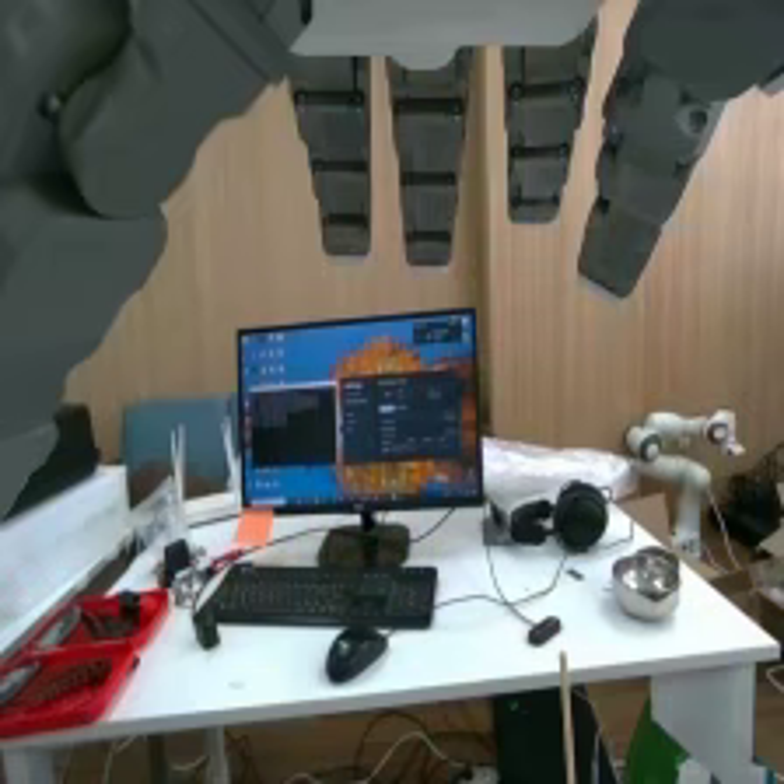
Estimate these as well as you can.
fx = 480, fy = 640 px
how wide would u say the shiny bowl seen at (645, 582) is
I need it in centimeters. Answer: 11
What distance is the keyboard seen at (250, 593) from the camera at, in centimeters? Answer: 94
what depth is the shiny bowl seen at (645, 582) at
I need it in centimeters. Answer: 81
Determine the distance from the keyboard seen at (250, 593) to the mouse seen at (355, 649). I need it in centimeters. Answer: 30
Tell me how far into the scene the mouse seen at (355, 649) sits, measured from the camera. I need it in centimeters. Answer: 74
